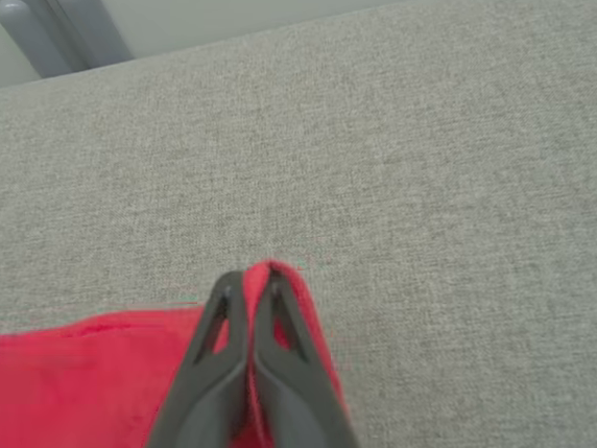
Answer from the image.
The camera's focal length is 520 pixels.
Ranking the point at x=49, y=154 and the point at x=437, y=285 by distance from the camera, which comes out farther?
the point at x=49, y=154
What's the depth to the point at x=117, y=159? [metres]
0.210 metres
Please verify whether the lens is less than 0.1 metres from the point at x=75, y=91. Return a boolean.
false
What's the camera's distance to the point at x=54, y=41? [metres]
0.562 metres
What's the camera depth reading for the point at x=139, y=86? [metres]
0.233 metres
